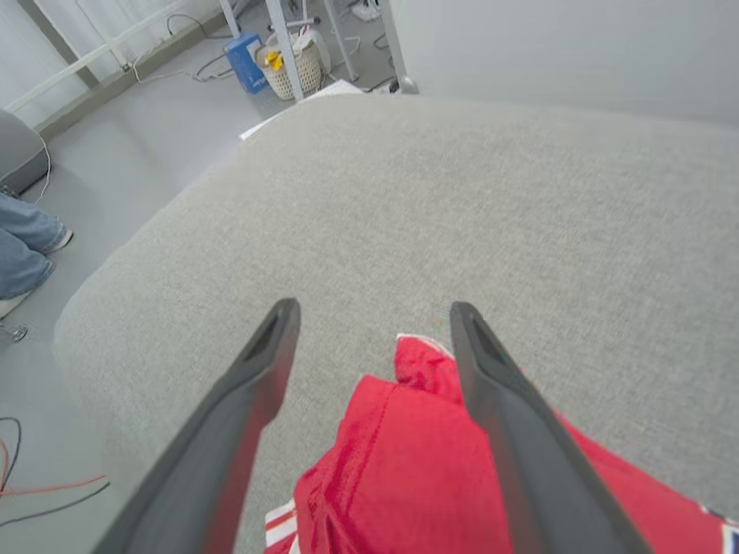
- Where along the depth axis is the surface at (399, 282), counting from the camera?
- about 25.4 centimetres
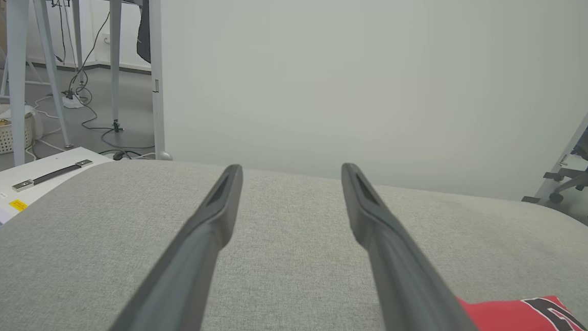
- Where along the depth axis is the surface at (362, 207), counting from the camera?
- about 8.8 centimetres
